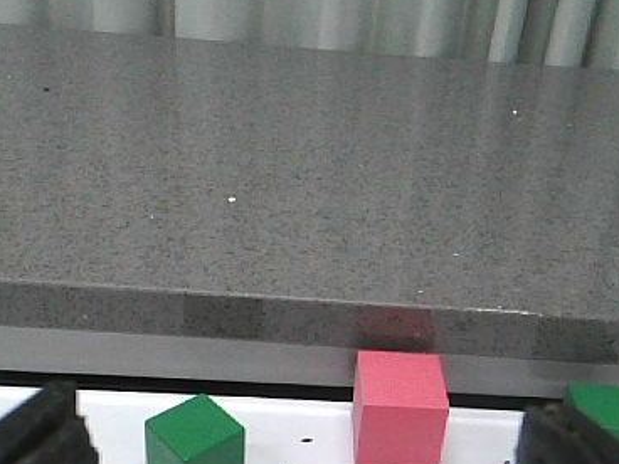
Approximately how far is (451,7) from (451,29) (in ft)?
0.104

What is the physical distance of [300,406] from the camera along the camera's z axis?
63.3 centimetres

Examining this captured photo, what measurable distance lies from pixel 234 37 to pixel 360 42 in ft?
0.578

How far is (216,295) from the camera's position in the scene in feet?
1.945

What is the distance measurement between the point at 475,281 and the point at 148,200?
28.6 cm

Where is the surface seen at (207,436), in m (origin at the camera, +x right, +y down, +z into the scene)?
(-0.065, 0.131, 0.527)

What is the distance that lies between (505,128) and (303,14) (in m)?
0.368

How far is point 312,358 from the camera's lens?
0.623m

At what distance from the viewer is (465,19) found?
1161mm

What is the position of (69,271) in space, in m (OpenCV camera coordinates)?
(-0.176, 0.029, 0.607)

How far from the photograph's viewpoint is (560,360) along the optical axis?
615 mm

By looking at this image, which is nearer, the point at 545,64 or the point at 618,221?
the point at 618,221

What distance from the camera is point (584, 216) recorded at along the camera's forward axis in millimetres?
740

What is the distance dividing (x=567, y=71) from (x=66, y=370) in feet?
2.611

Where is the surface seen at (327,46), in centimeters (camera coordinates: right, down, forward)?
(2.5, -25.6, 114.9)

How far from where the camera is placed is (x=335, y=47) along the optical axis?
115.2cm

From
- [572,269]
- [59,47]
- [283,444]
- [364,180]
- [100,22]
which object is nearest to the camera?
[283,444]

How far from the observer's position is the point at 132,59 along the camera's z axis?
1.049 meters

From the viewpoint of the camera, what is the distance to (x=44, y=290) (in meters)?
0.594

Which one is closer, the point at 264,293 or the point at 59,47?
the point at 264,293

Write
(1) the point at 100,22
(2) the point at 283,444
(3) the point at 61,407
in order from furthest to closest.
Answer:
(1) the point at 100,22, (2) the point at 283,444, (3) the point at 61,407

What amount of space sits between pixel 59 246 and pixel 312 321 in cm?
20.4

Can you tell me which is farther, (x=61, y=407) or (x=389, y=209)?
(x=389, y=209)
